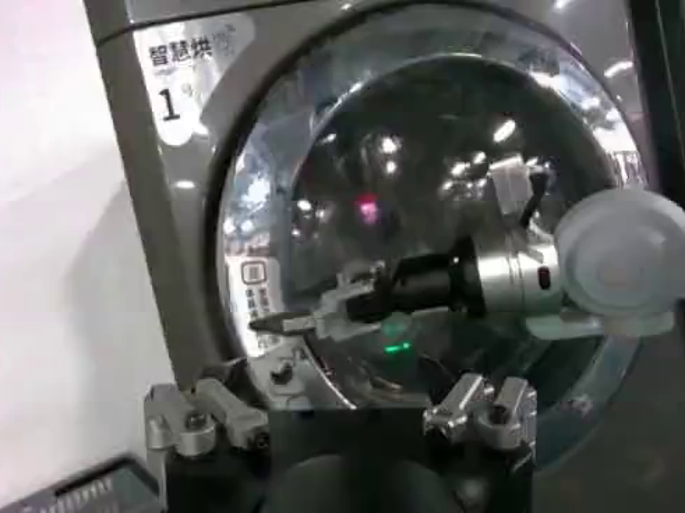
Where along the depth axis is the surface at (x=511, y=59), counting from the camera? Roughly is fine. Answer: 22 in
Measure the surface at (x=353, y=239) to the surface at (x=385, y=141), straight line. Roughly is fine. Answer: 5 in
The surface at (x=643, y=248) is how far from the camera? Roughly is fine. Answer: 13 in
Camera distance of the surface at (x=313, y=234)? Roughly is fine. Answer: 21 in
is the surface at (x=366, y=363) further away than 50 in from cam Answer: nope
